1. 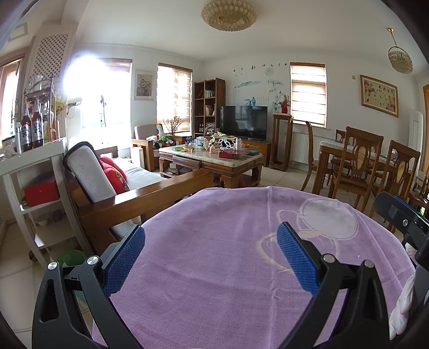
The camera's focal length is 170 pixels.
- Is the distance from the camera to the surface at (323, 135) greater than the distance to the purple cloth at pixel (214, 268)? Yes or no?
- Yes
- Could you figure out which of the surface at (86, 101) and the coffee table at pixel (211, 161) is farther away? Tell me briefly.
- Farther: the surface at (86, 101)
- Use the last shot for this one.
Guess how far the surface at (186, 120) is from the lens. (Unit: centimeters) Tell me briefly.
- About 420 cm from the camera.
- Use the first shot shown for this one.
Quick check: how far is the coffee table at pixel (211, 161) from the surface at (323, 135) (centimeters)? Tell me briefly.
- Estimated: 253 cm.
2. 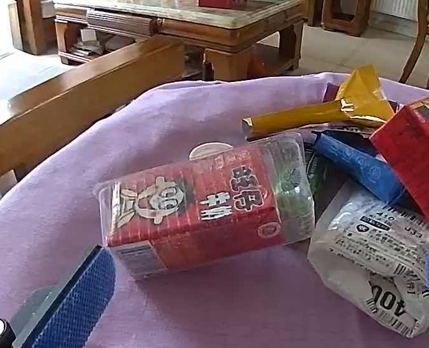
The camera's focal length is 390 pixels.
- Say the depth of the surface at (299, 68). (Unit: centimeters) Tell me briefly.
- About 227 cm.
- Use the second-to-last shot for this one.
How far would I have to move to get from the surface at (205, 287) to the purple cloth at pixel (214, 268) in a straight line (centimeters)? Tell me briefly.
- I'd say 4 cm.
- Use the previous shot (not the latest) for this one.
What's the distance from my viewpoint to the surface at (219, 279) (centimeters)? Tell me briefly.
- Depth: 19 cm.
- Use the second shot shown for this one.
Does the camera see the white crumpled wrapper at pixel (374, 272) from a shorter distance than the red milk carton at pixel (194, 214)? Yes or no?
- Yes
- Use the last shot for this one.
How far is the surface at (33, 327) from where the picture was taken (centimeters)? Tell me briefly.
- The camera is 8 cm from the surface at (33, 327).
